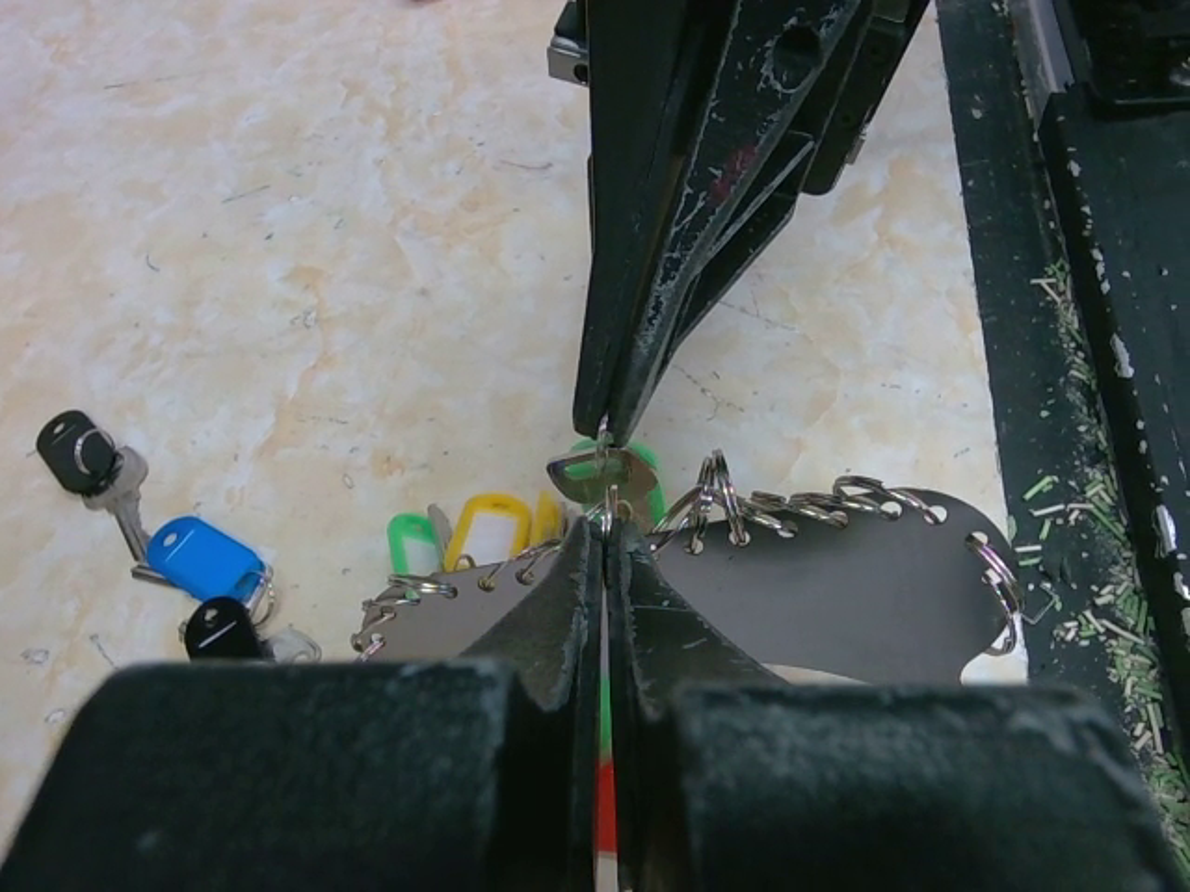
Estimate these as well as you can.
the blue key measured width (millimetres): 22
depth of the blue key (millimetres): 248
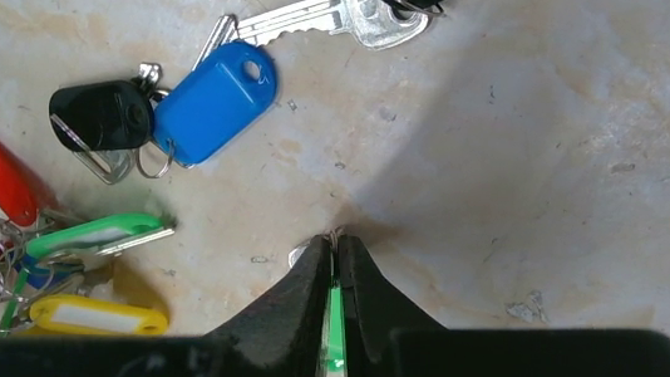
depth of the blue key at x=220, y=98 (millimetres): 144
